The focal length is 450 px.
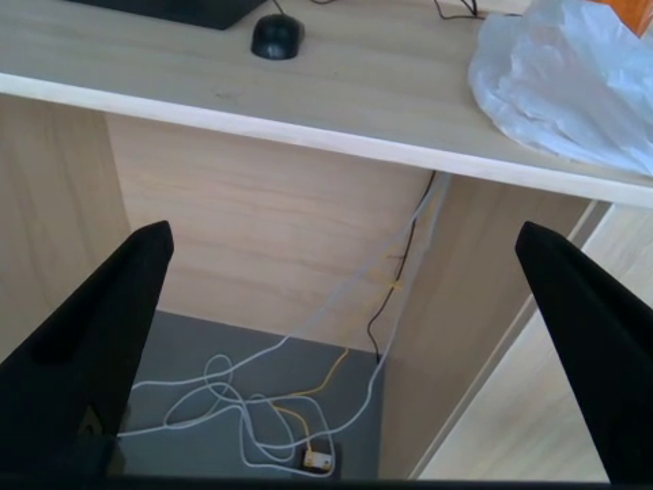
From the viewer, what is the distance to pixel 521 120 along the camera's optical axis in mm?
392

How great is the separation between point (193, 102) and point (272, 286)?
81.8 cm

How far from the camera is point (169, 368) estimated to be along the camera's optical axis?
1177 millimetres

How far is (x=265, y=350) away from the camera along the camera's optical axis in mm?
1240

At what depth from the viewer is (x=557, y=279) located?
0.115 m

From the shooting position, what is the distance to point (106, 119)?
0.903 m

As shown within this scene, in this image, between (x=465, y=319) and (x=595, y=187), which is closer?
(x=595, y=187)

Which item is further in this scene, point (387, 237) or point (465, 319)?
point (387, 237)

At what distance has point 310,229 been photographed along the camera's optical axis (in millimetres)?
1024

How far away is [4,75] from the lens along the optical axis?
1.240ft

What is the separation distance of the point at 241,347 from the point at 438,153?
999 mm

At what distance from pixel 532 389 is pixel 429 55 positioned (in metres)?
0.427

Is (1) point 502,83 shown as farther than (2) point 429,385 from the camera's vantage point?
No

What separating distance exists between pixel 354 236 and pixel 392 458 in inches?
19.25

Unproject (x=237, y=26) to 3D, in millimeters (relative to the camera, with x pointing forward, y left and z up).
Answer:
(533, 105, 257)

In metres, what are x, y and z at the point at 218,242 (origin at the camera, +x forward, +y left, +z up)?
(1.084, 0.260, 0.002)

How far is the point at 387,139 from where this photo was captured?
369 mm
